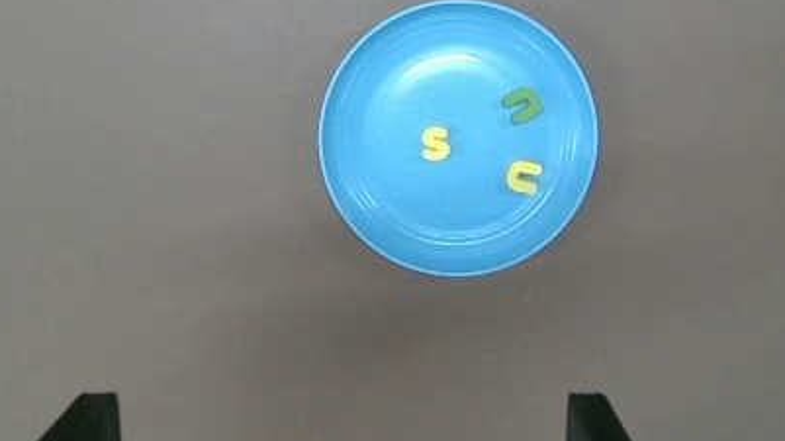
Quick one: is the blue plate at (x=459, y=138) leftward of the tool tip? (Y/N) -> N.
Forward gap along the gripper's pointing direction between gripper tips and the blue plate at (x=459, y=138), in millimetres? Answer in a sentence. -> Along the tool axis, the blue plate at (x=459, y=138) sits beyond the tool tip by 392 millimetres.
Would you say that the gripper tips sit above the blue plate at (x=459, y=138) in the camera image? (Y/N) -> N.
